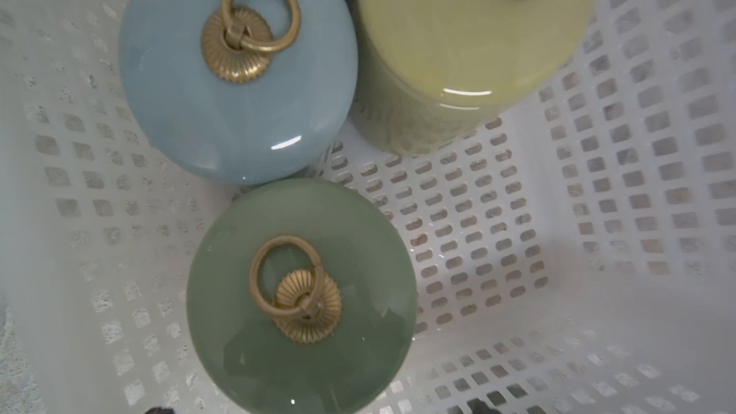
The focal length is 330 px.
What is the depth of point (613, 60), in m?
0.147
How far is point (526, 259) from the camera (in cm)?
19.8
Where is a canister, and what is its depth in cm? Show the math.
Pixel: (239, 51)
Edge pixels: (119, 56), (356, 56)
Apparent size = 356 − 119 = 237 px
Physical size ≈ 7.6 cm
Distance from the camera = focal length × physical size / apparent size = 330 × 7.6 / 237 = 10.6 cm
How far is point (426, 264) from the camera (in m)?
0.199
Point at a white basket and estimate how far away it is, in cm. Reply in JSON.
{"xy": [602, 229], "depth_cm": 18.0}
